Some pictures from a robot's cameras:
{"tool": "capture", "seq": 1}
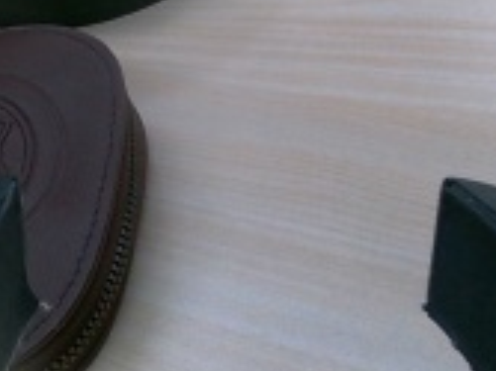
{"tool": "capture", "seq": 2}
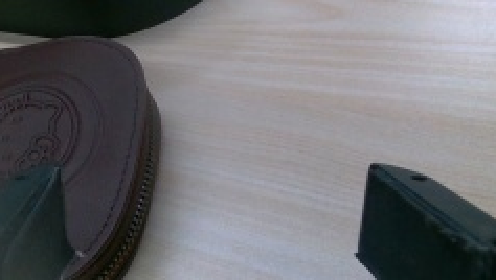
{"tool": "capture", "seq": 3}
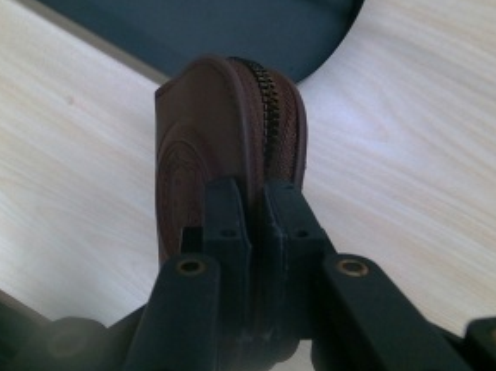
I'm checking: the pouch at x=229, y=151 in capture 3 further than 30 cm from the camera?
No
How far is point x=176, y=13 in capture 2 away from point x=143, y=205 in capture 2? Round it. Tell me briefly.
About 12 cm, straight-line.
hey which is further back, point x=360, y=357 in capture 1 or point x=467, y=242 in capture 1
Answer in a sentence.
It would be point x=360, y=357 in capture 1.
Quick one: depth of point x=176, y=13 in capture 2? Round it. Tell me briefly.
24 cm or so.
